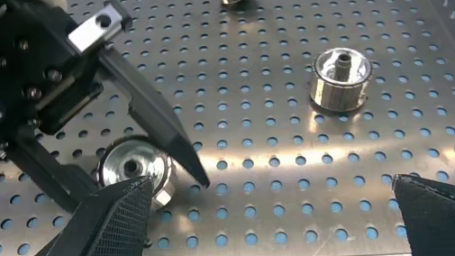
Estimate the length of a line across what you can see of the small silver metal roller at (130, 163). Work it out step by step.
Physical span ≈ 4.1 cm
Endpoints: (105, 153), (175, 183)
Span in the image = √((175 − 105)² + (183 − 153)²) = 76 px
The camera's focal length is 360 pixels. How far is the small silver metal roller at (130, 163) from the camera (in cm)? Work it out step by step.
Depth = focal length × physical span / span in the image = 360 × 4.1 / 76 = 19.4 cm
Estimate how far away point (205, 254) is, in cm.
18.8
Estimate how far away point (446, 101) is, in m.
0.239
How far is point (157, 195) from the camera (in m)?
0.189
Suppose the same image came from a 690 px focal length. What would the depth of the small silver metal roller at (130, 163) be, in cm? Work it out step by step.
Depth = focal length × physical span / span in the image = 690 × 4.1 / 76 = 37.2 cm
